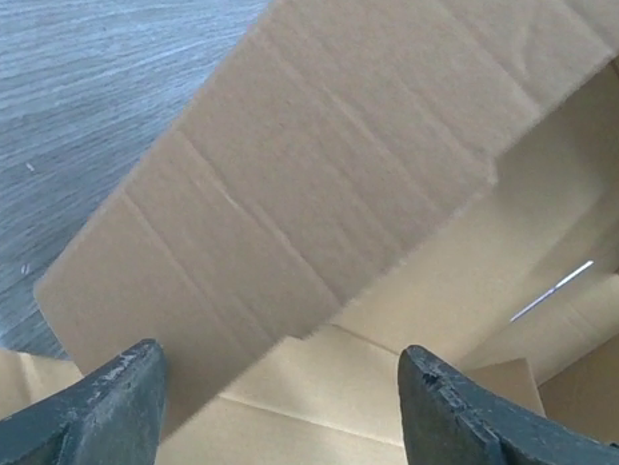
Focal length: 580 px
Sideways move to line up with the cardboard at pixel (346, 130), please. right by 15 mm
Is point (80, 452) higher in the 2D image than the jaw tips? no
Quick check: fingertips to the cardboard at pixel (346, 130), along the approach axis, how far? 26 mm
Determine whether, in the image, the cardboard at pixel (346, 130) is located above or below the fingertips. above
